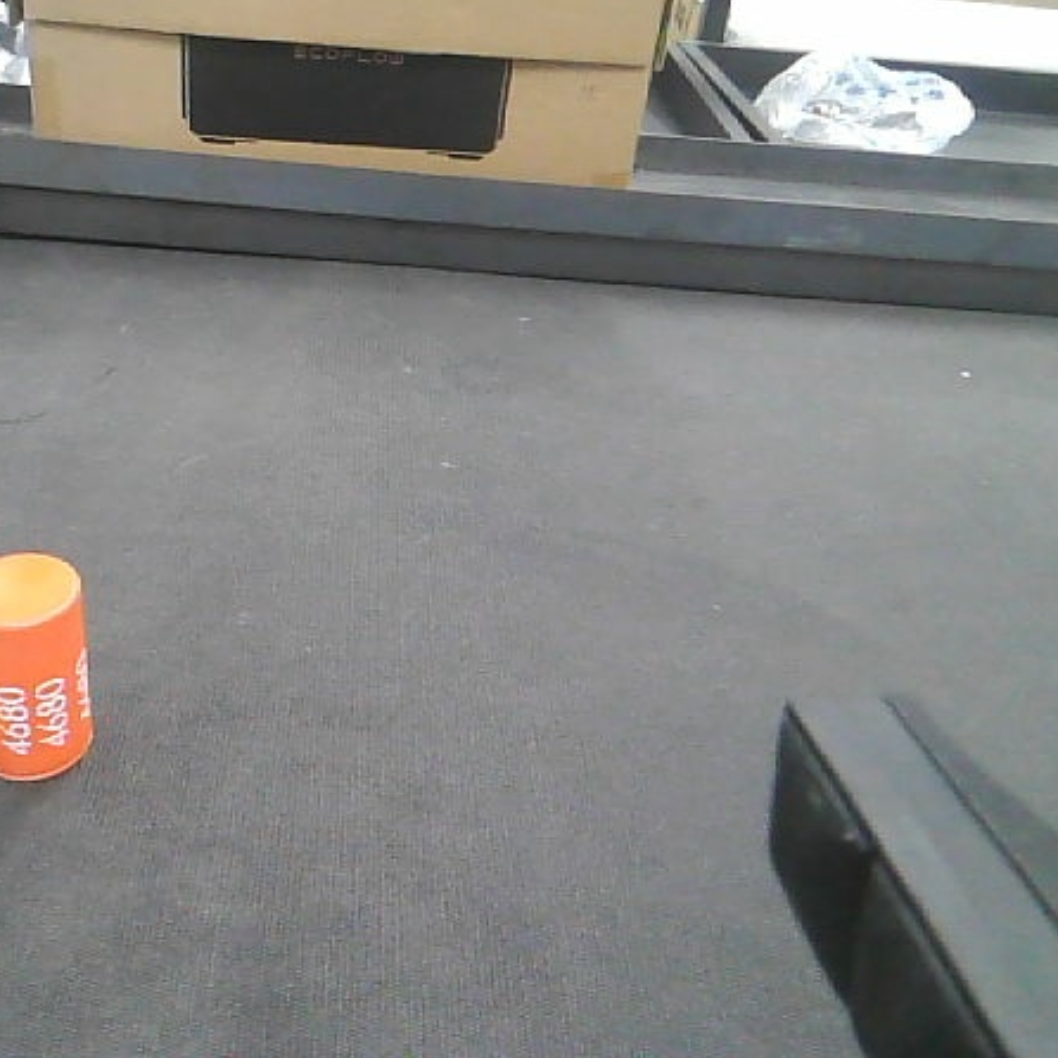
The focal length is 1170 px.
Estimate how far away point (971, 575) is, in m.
0.618
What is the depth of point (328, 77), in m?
0.852
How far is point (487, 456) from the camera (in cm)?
69.3
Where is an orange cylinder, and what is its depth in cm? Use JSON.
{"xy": [17, 601], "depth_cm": 45.0}
